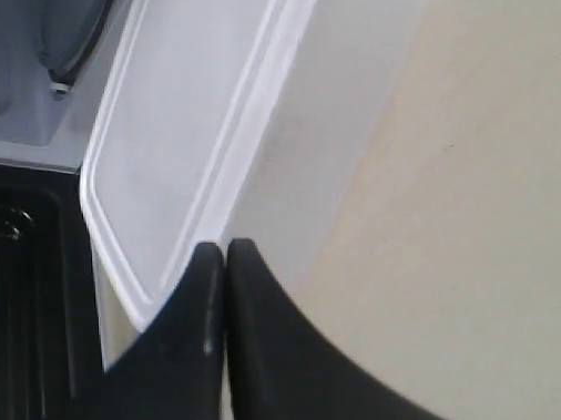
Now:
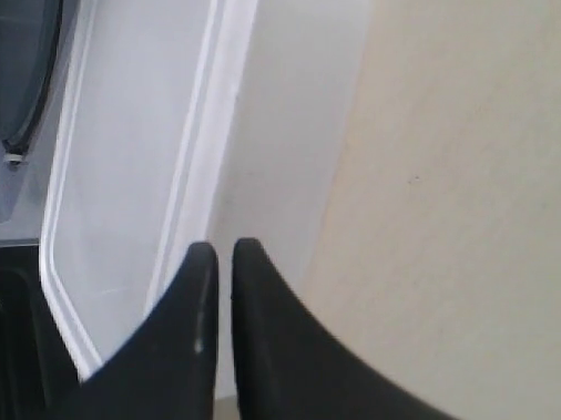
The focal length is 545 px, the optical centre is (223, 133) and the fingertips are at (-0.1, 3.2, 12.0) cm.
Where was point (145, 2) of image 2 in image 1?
out of view
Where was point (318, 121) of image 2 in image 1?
[366, 82]
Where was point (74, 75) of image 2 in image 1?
[136, 10]
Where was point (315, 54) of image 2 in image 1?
[375, 18]
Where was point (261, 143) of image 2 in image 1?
[311, 94]
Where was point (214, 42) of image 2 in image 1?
out of view
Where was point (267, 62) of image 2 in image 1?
[331, 17]
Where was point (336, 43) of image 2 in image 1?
[396, 11]
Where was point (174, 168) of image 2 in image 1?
[228, 106]
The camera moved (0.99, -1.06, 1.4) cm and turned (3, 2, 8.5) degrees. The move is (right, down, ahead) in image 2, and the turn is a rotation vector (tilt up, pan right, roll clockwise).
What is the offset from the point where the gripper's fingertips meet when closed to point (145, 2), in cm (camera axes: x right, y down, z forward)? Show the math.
Match in image 1: out of view, so can't triangulate
Depth ≈ 20.1 cm
Right of the camera = (x - centre x) × depth / focal length = (145 - 223) × 20.1 / 545 = -2.9 cm
Down from the camera = (y - centre y) × depth / focal length = (2 - 133) × 20.1 / 545 = -4.8 cm
Offset = (right, down, depth) - fingertips = (-2.9, -4.8, 20.1) - (-0.1, 3.2, 12.0) = (-2.8, -8.0, 8.1) cm
Between the fingers? no
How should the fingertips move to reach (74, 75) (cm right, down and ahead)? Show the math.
Match in image 1: (136, 10)
Lens distortion: small
Without the rotation = (136, 10) rotated by (-3, -2, -8.5) degrees = (102, 54)
Parallax in x = 102 - 74 = 28 px
Pixels from centre = 102 - 223 = -121 px
Depth = (focal length × move right - pixels from centre × move ahead) / parallax = (545 × 0.99 - (-121) × 1.4) / 28 = (539.55 - (-169.4)) / 28 = 708.95 / 28 = 25.3 cm
Right of the camera = (x - centre x) × depth / focal length = (74 - 223) × 25.3 / 545 = -6.9 cm
Down from the camera = (y - centre y) × depth / focal length = (75 - 133) × 25.3 / 545 = -2.7 cm
Offset = (right, down, depth) - fingertips = (-6.9, -2.7, 25.3) - (-0.1, 3.2, 12.0) = (-6.8, -5.9, 13.3) cm
Between the fingers? no
